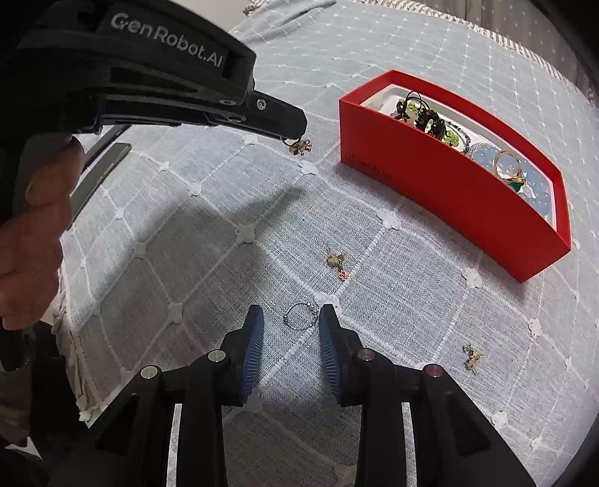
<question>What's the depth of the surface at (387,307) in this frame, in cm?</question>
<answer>11.7 centimeters</answer>
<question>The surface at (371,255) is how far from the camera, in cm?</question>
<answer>13.2 centimeters</answer>
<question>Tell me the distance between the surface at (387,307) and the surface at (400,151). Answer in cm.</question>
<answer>9.4 centimeters</answer>
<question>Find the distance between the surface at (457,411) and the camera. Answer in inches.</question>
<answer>1.8 inches</answer>
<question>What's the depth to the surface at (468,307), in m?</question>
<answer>0.108 meters</answer>
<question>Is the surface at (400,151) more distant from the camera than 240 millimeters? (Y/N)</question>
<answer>N</answer>
